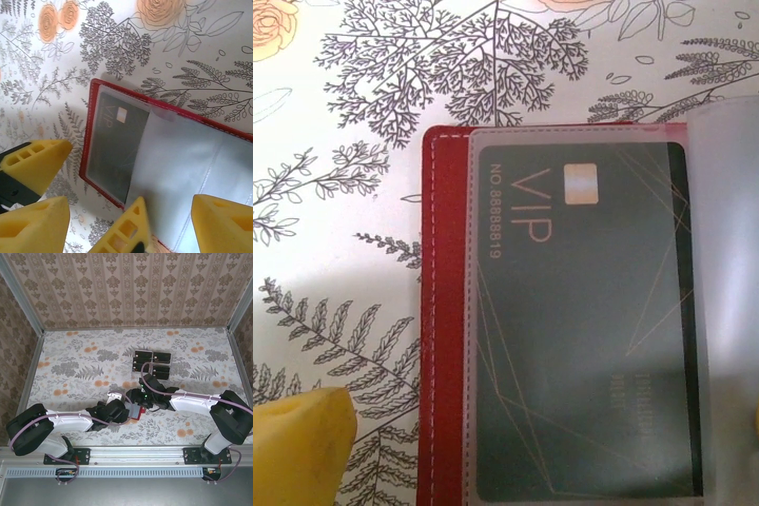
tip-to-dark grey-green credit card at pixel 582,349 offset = right: 0.2 inches, then up: 0.4 inches, then forward: 0.3 inches
